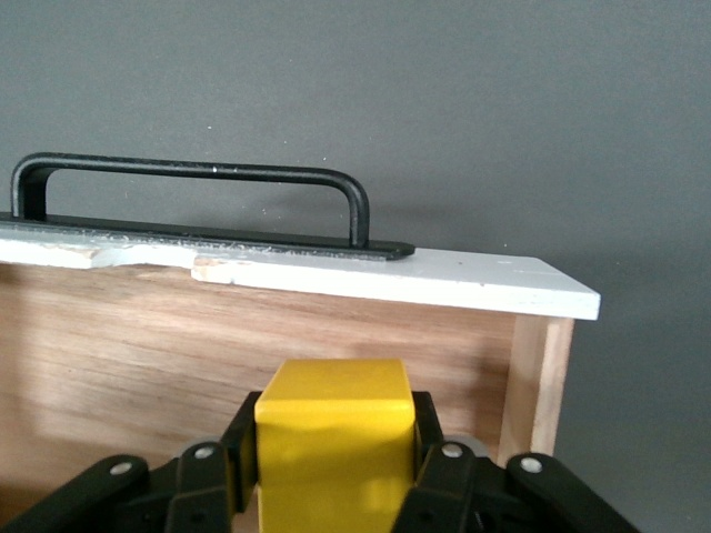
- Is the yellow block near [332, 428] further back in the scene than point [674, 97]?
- nope
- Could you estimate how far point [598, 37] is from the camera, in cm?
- The depth is 28.5 cm.
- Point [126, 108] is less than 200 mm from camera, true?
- nope
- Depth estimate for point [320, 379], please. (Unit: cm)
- It's about 14.9 cm away.
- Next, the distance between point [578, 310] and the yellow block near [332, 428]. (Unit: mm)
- It's about 89 mm.
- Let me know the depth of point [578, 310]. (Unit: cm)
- Its depth is about 14.2 cm.
